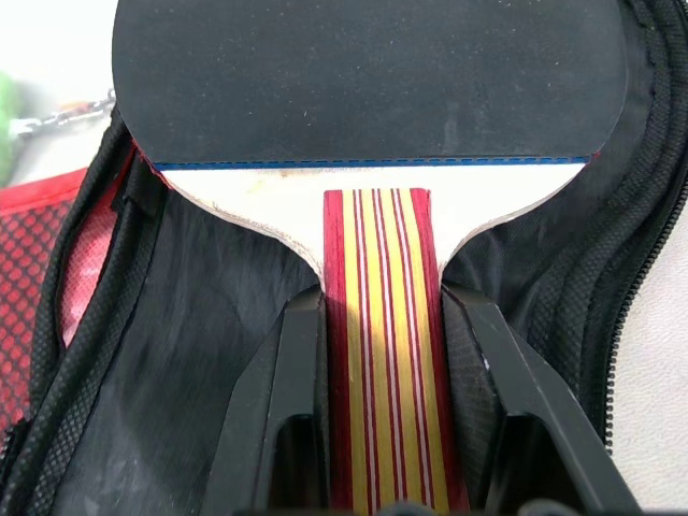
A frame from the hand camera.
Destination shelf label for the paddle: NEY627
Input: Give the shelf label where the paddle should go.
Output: The paddle should go to the shelf labelled NEY627.
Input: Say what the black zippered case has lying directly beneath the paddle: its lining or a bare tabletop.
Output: the case's black lining
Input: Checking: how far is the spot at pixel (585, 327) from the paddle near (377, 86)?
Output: Roughly 8.6 centimetres in a straight line.
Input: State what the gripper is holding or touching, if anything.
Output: The gripper's jaws are around the striped handle of a ping-pong paddle.
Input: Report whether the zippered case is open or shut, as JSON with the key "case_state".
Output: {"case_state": "open"}
